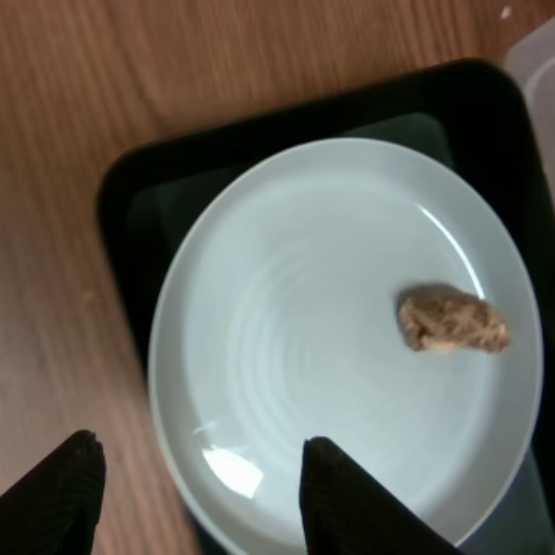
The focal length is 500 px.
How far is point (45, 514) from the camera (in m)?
0.064
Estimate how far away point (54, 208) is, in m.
0.230
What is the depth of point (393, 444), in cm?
24.5
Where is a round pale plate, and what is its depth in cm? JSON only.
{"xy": [347, 224], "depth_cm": 23.8}
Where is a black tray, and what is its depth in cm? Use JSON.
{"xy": [446, 110], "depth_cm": 24.1}
